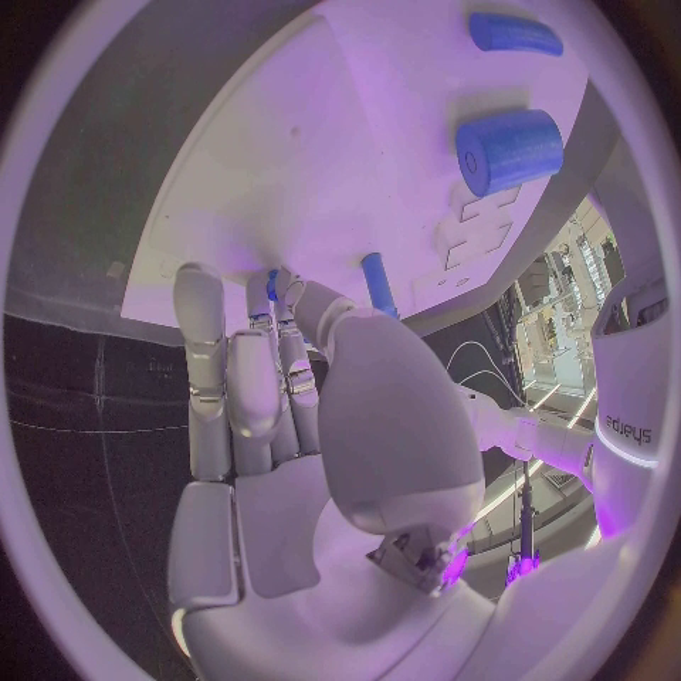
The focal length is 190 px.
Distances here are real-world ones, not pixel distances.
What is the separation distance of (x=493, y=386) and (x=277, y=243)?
36.47 inches

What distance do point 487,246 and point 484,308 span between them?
25.77 inches

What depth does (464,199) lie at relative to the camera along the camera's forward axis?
10.4 centimetres

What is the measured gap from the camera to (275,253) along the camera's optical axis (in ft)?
0.399

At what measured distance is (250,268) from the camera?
0.125 m

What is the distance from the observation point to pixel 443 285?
252 mm

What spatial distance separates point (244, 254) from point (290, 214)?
0.038 m

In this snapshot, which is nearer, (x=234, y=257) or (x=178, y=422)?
(x=234, y=257)

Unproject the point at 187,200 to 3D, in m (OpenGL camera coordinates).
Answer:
(-0.067, 0.052, -0.065)

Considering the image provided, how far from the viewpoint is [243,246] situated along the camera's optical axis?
0.343ft

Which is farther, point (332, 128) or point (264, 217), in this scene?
point (264, 217)

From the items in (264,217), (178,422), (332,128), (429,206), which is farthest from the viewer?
(178,422)

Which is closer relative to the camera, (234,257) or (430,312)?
(234,257)

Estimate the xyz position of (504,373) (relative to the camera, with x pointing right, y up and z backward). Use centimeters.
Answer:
(72.2, -11.3, -61.8)

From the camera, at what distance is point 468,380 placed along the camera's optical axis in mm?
700

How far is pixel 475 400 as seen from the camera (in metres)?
0.338

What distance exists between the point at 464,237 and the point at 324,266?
0.121 m

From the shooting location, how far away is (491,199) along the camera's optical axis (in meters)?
0.099

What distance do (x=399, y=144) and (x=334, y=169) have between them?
36 millimetres

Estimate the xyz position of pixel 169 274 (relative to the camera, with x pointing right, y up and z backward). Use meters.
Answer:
(-0.117, 0.038, -0.104)

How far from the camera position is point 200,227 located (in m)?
0.080

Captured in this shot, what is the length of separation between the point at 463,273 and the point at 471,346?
63.4 centimetres

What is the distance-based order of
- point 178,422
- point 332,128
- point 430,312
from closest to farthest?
point 332,128, point 430,312, point 178,422
